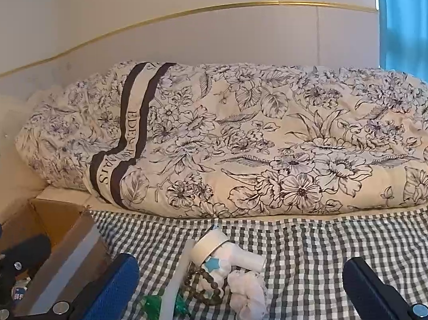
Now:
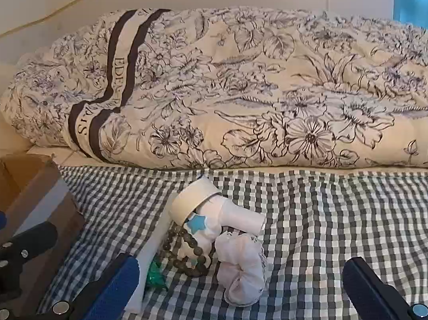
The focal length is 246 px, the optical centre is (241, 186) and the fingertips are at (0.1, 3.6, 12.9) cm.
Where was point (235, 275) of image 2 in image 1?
[243, 302]
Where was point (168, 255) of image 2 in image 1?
[189, 289]
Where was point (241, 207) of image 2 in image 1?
[246, 251]
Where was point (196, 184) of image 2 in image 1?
[211, 233]
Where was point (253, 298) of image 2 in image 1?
[258, 319]
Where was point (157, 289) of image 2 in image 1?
[181, 315]
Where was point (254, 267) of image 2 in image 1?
[258, 296]
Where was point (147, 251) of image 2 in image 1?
[171, 286]
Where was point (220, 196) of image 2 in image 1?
[230, 242]
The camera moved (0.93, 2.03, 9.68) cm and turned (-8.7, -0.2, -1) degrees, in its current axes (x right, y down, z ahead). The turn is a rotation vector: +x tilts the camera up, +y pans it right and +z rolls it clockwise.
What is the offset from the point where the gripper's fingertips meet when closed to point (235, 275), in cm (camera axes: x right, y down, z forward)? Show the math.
Match in image 1: (243, 302)
Lens distortion: too large to triangulate
Depth ≈ 27.1 cm
Right of the camera ≈ -0.8 cm
Down from the camera ≈ 10.4 cm
From the fingertips = (right, down, depth) − fingertips = (-0.8, 10.4, 27.1) − (0.1, 3.6, 12.9) = (-0.9, 6.8, 14.2) cm
Between the fingers? no
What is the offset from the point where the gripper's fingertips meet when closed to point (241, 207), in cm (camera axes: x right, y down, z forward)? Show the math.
Match in image 1: (246, 251)
Lens distortion: small
Corrected for the turn = (246, 251) rotated by (8.7, 0.2, 1) degrees = (246, 212)
Disparity in x = 246 − 241 = 5 px, too small to triangulate
Depth ≈ 34.4 cm
Right of the camera ≈ -0.1 cm
Down from the camera ≈ 3.1 cm
From the fingertips = (right, down, depth) − fingertips = (-0.1, 3.1, 34.4) − (0.1, 3.6, 12.9) = (-0.2, -0.5, 21.5) cm
Between the fingers? no
